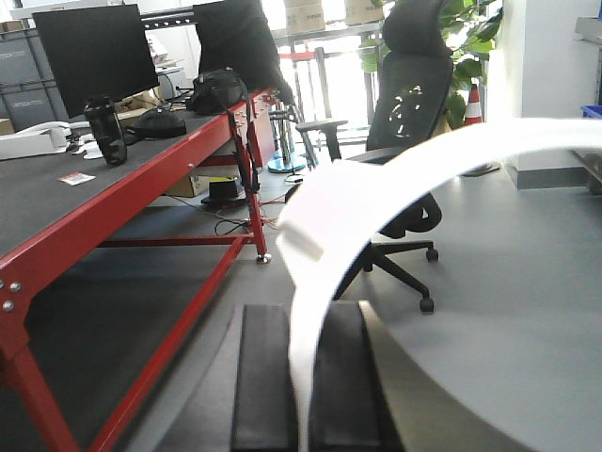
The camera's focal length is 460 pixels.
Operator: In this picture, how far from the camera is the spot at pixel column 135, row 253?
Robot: 261.7 centimeters
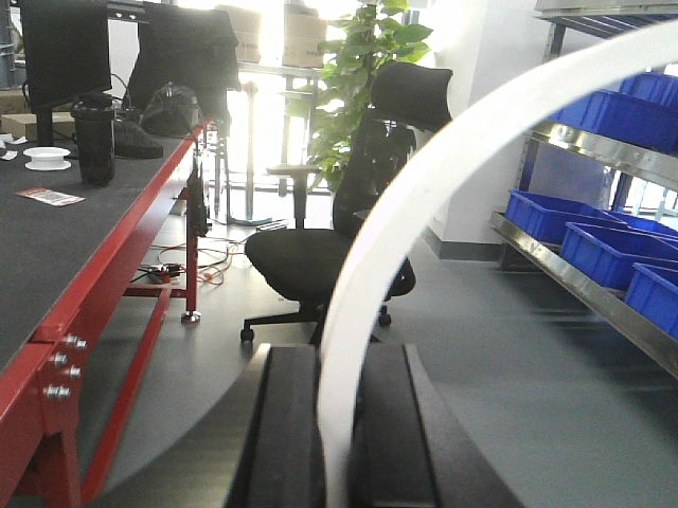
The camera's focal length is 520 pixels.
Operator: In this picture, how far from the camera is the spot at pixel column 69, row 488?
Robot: 74.2 centimeters
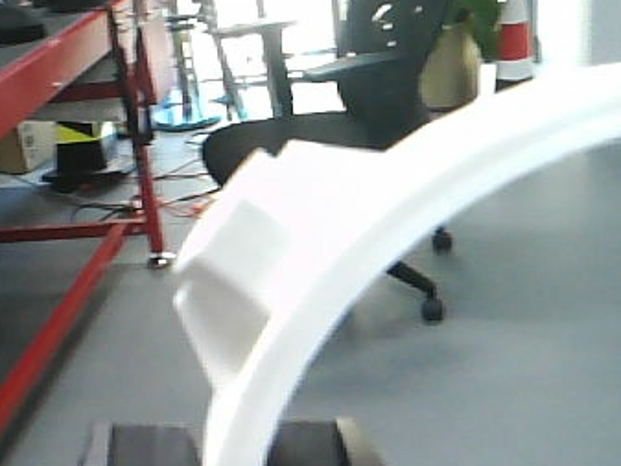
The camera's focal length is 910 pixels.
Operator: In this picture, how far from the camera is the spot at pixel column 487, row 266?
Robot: 241.5 centimeters
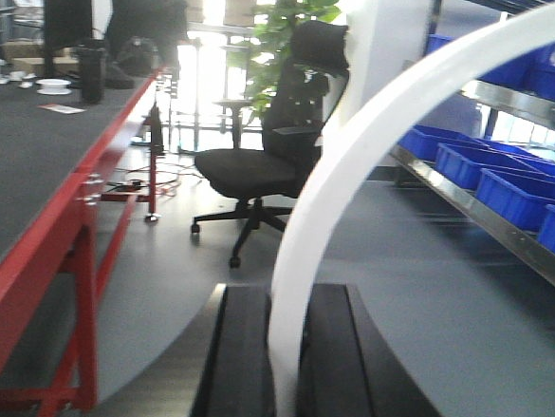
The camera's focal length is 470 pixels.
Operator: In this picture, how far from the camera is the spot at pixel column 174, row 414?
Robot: 7.3 centimeters
